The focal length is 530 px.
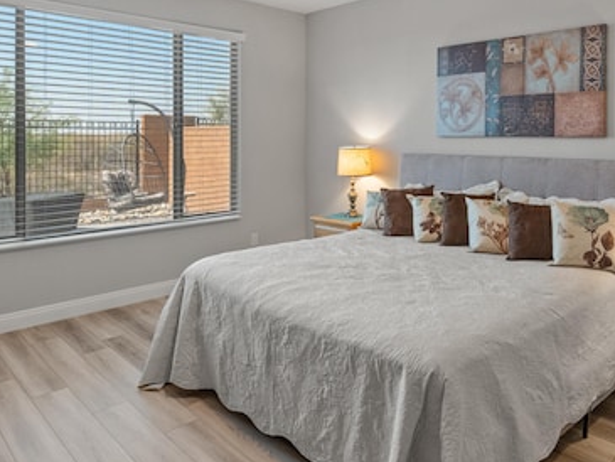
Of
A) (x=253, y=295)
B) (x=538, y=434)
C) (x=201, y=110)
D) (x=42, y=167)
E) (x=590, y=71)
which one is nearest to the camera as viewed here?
(x=538, y=434)

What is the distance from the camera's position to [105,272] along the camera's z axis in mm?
4376

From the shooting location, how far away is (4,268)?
388cm

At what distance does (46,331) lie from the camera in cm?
393

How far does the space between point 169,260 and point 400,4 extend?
2.97 meters

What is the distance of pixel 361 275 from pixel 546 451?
43.5 inches

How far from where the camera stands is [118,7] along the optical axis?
4109 millimetres

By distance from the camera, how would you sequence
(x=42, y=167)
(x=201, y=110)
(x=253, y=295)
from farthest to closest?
(x=201, y=110) → (x=42, y=167) → (x=253, y=295)

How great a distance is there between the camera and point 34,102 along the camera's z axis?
12.7 ft

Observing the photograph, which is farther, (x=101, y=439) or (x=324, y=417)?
(x=101, y=439)

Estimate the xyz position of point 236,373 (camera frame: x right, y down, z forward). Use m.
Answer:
(-0.32, 0.66, 2.61)

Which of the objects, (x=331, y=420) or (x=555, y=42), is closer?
(x=331, y=420)

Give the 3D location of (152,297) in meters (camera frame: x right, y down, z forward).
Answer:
(-1.29, 0.54, 4.66)

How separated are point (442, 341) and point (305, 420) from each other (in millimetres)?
709

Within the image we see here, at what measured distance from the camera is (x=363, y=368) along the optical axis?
197cm

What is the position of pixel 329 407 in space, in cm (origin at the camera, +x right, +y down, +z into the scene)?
(9, 68, 213)

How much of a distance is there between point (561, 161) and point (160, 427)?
2.80 meters

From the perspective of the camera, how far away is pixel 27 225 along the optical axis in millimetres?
3975

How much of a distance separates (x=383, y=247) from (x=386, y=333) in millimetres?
1446

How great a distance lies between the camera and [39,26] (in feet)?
12.6

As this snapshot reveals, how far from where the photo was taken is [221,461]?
7.81 ft

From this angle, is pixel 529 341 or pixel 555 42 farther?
pixel 555 42

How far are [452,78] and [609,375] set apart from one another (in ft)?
7.97
